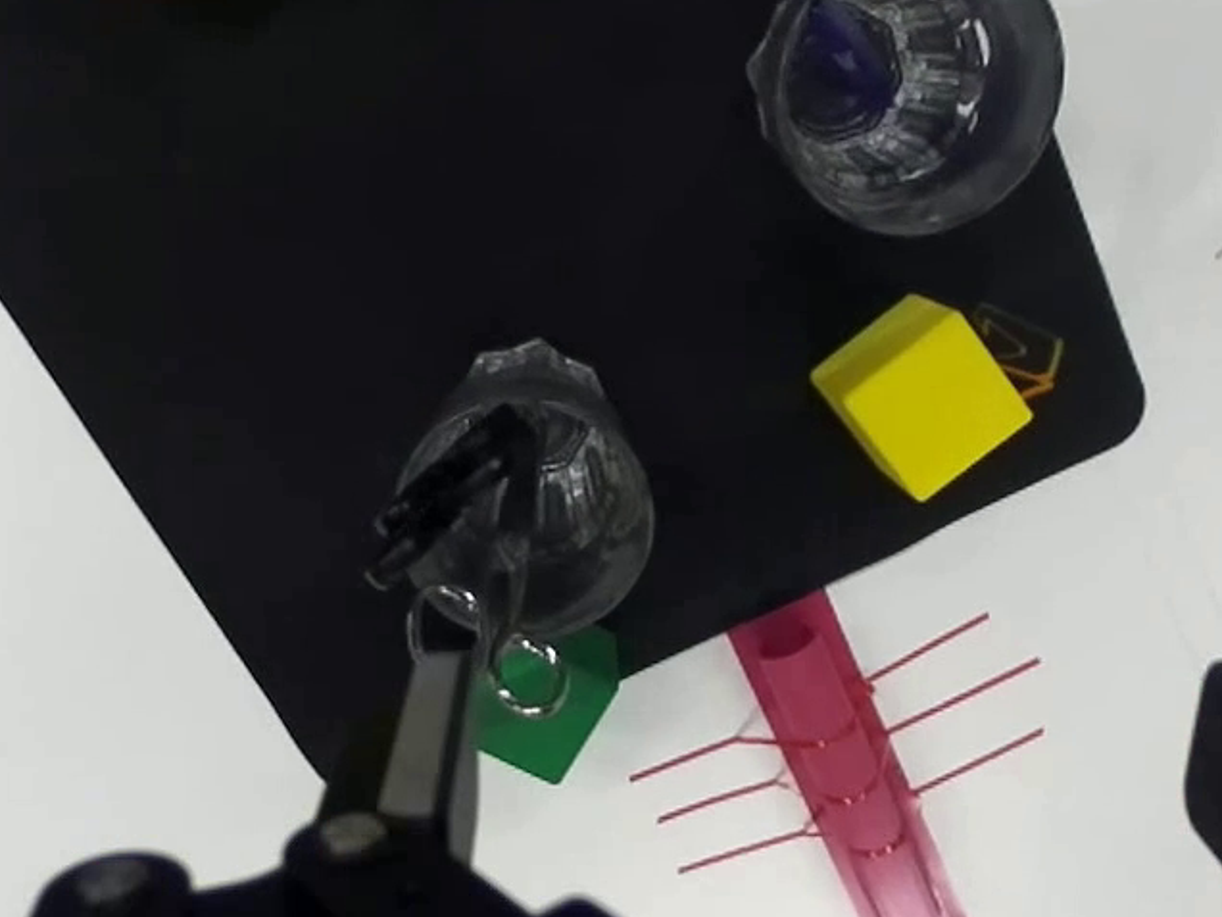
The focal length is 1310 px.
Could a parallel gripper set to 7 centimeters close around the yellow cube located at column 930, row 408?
yes
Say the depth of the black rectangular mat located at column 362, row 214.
48 centimeters
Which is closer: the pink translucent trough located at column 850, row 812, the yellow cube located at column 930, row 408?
the yellow cube
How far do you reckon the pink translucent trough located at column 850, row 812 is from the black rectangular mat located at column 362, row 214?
31 centimeters
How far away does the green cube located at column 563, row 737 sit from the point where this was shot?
50 centimeters
